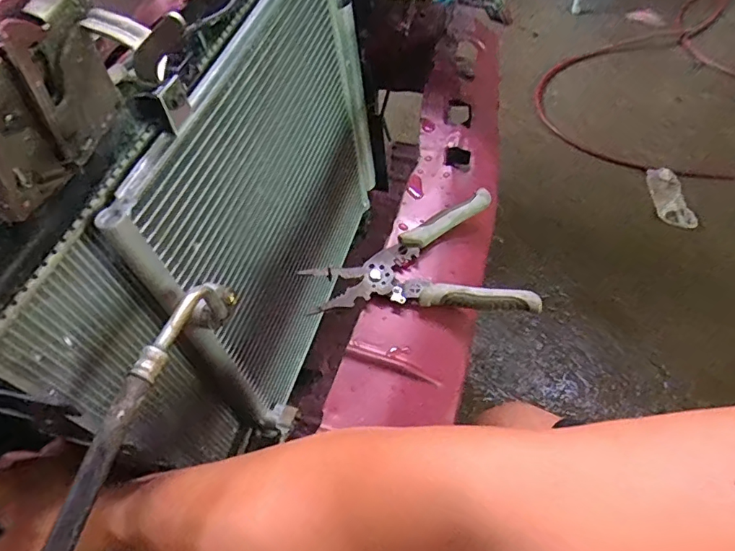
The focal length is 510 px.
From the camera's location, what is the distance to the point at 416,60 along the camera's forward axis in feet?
2.40

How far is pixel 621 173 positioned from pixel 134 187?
42.69 inches

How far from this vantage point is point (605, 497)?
0.21 m

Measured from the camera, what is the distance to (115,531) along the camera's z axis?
1.120 ft

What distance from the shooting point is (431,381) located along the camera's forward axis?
0.42 meters

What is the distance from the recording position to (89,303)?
0.37 meters

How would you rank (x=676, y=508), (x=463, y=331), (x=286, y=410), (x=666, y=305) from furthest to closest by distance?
1. (x=666, y=305)
2. (x=286, y=410)
3. (x=463, y=331)
4. (x=676, y=508)

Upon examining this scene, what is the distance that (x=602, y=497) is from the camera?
20.9cm

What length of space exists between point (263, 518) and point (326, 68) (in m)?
0.51

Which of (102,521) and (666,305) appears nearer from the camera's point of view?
(102,521)

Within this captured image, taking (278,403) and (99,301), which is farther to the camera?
(278,403)

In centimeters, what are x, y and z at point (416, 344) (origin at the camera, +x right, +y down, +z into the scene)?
(4.1, 5.8, 42.7)

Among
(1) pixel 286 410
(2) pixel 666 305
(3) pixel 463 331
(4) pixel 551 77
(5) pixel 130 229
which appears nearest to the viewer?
(5) pixel 130 229

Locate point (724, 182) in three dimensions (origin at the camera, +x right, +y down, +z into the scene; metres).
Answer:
(0.847, -0.222, 1.212)

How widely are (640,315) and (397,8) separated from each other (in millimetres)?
783

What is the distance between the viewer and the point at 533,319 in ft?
3.27

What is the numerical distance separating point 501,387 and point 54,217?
81.0cm

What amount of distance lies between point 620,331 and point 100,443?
0.94 metres

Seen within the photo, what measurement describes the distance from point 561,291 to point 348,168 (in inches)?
21.81

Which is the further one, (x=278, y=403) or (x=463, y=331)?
(x=278, y=403)

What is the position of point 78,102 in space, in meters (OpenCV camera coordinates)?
(-0.157, -0.094, 0.277)

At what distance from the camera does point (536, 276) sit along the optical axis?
1.08m

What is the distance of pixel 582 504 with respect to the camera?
0.21 m
